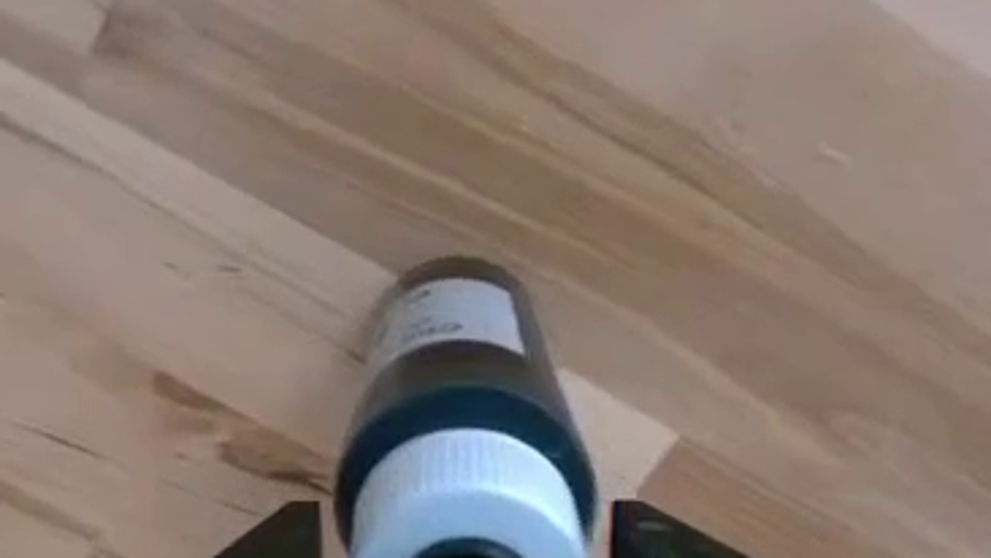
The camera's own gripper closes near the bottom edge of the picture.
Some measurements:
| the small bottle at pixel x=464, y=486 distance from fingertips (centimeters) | 1.9 |
